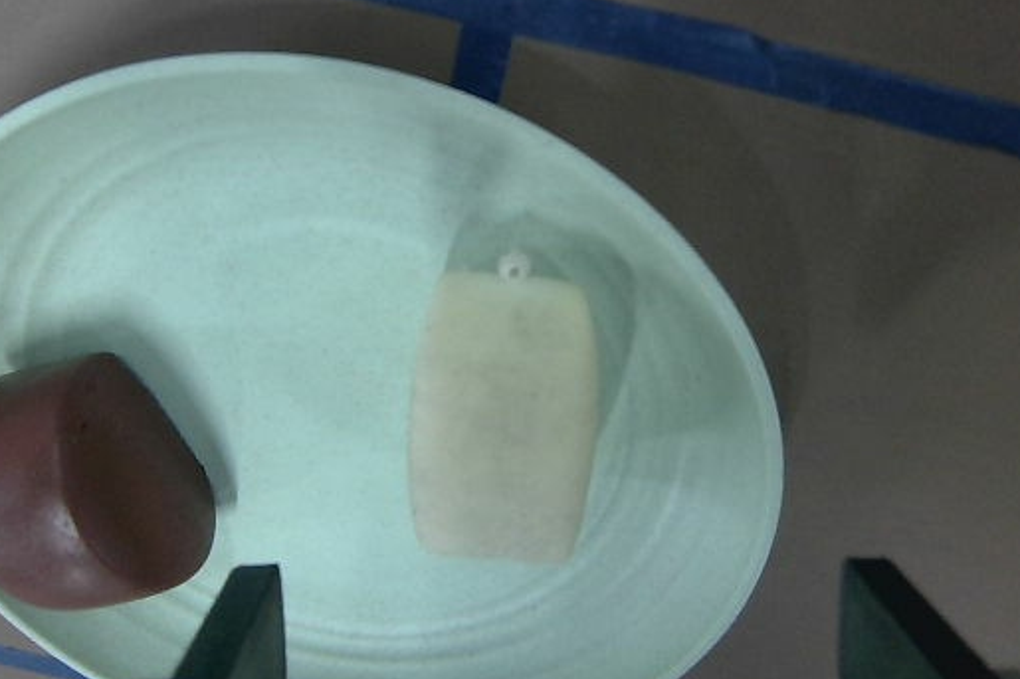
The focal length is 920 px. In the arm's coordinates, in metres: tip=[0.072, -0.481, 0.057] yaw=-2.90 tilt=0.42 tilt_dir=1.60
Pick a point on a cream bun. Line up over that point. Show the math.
Cream bun: pixel (508, 412)
Where the gripper would land: (557, 508)
Gap right in the picture: about -0.010 m
Gap up in the picture: about 0.019 m
Picture right, in the arm's axes = (cos(yaw), sin(yaw)) = (cos(-2.90), sin(-2.90)) = (-0.971, -0.239)
Picture up, in the arm's axes = (-sin(yaw), cos(yaw)) = (0.239, -0.971)
Move = gap right * picture right + gap up * picture up = -0.010 * (-0.971, -0.239) + 0.019 * (0.239, -0.971) = (0.014, -0.016) m
Goal = tip + move = (0.072, -0.481) + (0.014, -0.016) = (0.086, -0.497) m
Distance to move = sqrt(0.014^2 + (-0.016)^2) = 0.021 m
Lined up already (within 0.02 m)? 0.021 >= 0.02, so no
